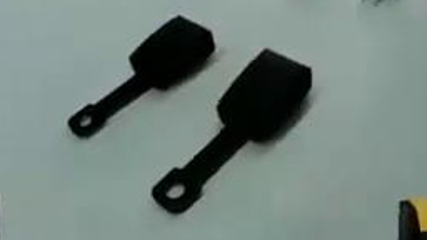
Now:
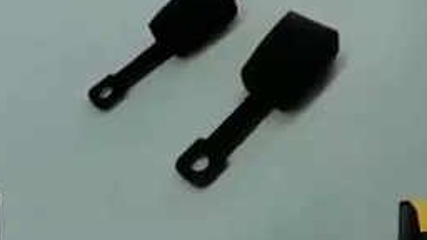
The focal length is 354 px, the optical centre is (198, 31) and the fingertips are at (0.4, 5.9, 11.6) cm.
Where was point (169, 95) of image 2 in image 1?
[147, 126]
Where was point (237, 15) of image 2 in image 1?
[215, 52]
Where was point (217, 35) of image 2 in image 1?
[195, 70]
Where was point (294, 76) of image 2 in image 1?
[268, 110]
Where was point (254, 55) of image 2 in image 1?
[230, 90]
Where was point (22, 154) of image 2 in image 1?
[2, 175]
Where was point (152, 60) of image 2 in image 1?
[131, 92]
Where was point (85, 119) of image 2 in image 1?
[65, 145]
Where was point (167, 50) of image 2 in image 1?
[146, 83]
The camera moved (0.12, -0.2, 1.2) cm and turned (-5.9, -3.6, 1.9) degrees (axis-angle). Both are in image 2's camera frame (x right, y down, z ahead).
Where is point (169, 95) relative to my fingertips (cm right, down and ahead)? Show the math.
In image 1: (147, 126)
Lens distortion: small
With the camera's turn undone = (147, 126) rotated by (5.9, 3.6, -1.9) degrees = (173, 89)
Shift in y = 89 − 95 = -6 px, too small to triangulate
Estimated depth ≈ 29.3 cm
Right of the camera = (x − centre x) × depth ÷ focal length = (169 − 198) × 29.3 ÷ 354 = -2.4 cm
Down from the camera = (y − centre y) × depth ÷ focal length = (95 − 31) × 29.3 ÷ 354 = 5.3 cm
From the fingertips = (right, down, depth) − fingertips = (-2.4, 5.3, 29.3) − (0.4, 5.9, 11.6) = (-2.8, -0.6, 17.7) cm
Would the fingertips close on that exact spot? no
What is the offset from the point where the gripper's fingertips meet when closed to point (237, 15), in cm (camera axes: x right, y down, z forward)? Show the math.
In image 1: (215, 52)
Lens distortion: small
With the camera's turn undone = (215, 52) rotated by (5.9, 3.6, -1.9) degrees = (237, 15)
Shift in x = 237 − 237 = 0 px, too small to triangulate
Estimated depth ≈ 34.7 cm
Right of the camera = (x − centre x) × depth ÷ focal length = (237 − 198) × 34.7 ÷ 354 = 3.8 cm
Down from the camera = (y − centre y) × depth ÷ focal length = (15 − 31) × 34.7 ÷ 354 = -1.6 cm
From the fingertips = (right, down, depth) − fingertips = (3.8, -1.6, 34.7) − (0.4, 5.9, 11.6) = (3.4, -7.5, 23.1) cm
Would the fingertips close on that exact spot? no
